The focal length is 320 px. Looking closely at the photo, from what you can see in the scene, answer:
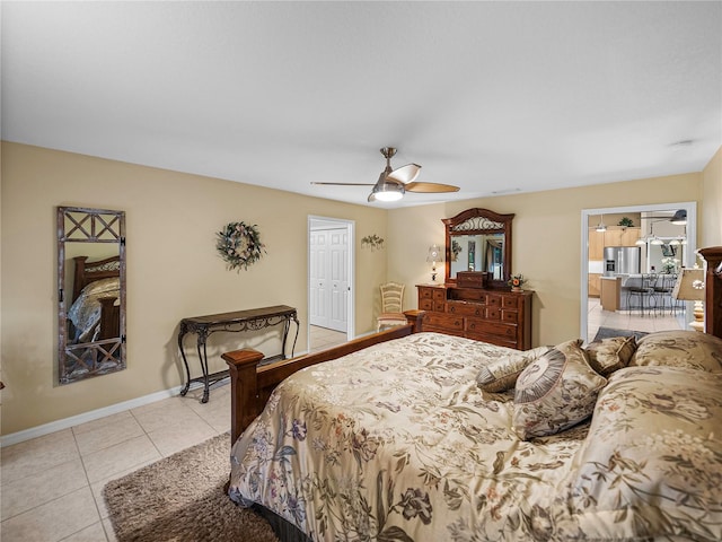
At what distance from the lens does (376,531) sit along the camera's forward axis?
1.20m

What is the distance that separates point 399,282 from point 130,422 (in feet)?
14.5

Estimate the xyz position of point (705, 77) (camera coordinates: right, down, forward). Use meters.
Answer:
(1.81, -1.02, 1.69)

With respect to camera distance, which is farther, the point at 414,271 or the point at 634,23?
the point at 414,271

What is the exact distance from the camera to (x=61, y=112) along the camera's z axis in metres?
2.08

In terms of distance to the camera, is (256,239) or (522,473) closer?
(522,473)

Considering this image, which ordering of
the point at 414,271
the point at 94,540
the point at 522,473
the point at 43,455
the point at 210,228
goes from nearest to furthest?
the point at 522,473
the point at 94,540
the point at 43,455
the point at 210,228
the point at 414,271

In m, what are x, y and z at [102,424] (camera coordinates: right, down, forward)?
(-2.35, 1.39, 2.91)

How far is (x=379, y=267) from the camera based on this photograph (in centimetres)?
612

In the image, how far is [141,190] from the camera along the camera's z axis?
3.22 meters

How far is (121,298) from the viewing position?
3092 millimetres

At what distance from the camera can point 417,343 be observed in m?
2.52

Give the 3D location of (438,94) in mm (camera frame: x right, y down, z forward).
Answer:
(450, -1027, 1866)

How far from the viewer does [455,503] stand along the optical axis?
106cm

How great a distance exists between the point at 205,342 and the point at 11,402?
1.48 meters

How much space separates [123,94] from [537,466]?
2.71 meters

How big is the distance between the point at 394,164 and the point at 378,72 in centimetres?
148

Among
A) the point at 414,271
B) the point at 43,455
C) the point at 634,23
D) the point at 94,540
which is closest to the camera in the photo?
the point at 634,23

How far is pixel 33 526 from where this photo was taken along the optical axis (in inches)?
71.2

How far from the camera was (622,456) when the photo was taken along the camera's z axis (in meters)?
0.88

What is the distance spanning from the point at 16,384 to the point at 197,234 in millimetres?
1940

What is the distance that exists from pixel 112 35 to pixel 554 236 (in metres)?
4.86

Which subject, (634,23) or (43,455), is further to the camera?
(43,455)
